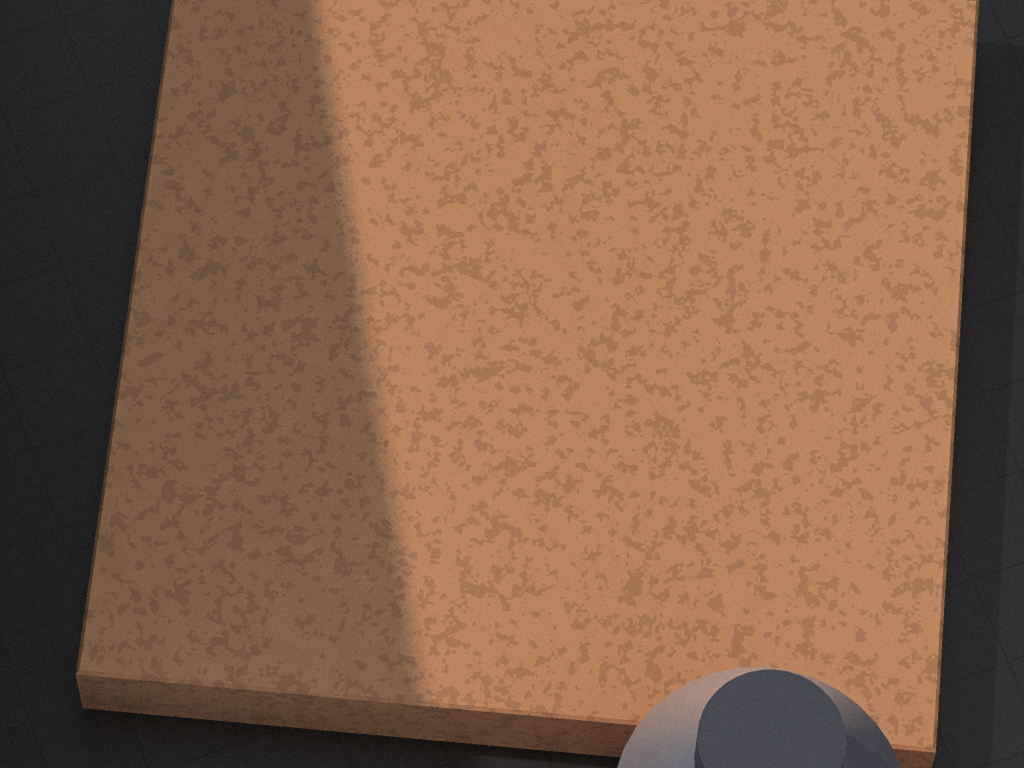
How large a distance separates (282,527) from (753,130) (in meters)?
0.15

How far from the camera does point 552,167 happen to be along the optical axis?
1.09m

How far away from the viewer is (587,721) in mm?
1035

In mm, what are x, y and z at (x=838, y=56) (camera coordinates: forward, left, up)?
(1106, -79, 79)

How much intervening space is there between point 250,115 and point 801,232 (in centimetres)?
13.5

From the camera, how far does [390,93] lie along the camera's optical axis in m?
1.10

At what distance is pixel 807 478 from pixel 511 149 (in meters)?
0.11

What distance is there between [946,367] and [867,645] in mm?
73

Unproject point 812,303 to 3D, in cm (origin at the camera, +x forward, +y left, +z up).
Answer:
(107.8, -7.1, 1.9)

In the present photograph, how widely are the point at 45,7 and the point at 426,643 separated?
204mm

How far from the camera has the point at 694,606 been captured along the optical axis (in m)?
1.05

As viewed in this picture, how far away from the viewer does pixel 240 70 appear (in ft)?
3.62

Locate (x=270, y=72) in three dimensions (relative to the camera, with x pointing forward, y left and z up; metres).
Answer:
(1.103, 0.058, 0.075)

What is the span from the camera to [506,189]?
42.92 inches

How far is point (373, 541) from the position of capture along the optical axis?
1.05 metres

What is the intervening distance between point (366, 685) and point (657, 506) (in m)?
0.08

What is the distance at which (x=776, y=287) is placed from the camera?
1.08m

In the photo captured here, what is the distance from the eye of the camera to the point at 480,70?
43.45 inches
